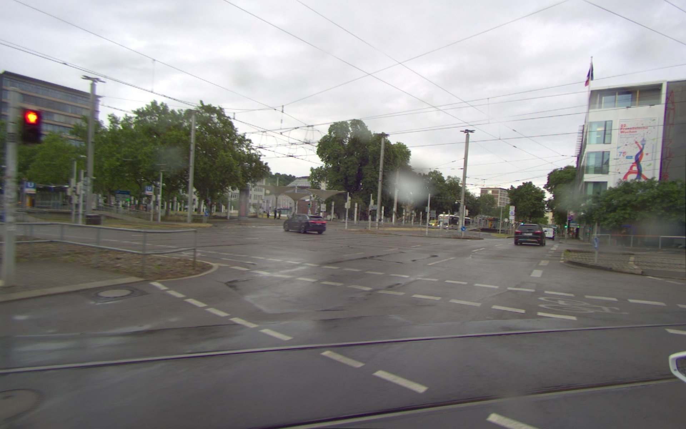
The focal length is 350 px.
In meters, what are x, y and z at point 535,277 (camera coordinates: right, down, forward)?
(4.91, 1.49, 9.09)

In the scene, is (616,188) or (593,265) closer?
(593,265)

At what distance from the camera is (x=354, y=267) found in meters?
9.73

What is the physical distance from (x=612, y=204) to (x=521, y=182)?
50.7 metres

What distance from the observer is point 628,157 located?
3624 centimetres

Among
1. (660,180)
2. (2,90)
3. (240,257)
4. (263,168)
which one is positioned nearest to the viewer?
(2,90)

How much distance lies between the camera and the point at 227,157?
4205 centimetres

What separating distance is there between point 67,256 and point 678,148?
159 feet

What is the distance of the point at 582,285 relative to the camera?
26.0 feet

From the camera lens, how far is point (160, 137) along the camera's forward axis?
43991mm

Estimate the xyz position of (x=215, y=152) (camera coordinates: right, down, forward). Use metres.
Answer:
(-14.90, -7.06, 40.33)

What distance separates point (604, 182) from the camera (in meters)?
37.4

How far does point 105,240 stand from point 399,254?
12401mm

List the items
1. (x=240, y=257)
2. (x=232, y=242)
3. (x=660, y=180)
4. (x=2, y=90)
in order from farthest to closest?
(x=660, y=180) > (x=232, y=242) > (x=240, y=257) > (x=2, y=90)

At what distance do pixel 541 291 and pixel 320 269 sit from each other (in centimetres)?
518

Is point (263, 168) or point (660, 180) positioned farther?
point (263, 168)

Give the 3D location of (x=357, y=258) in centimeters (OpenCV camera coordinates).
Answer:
(40, 137, 1228)

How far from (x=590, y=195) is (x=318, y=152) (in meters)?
56.4

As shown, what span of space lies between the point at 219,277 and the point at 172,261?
9.13ft

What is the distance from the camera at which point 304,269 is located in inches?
356

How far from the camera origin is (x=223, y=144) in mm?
46102

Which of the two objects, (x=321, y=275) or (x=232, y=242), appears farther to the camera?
(x=232, y=242)

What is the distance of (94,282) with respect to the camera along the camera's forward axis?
6314 mm
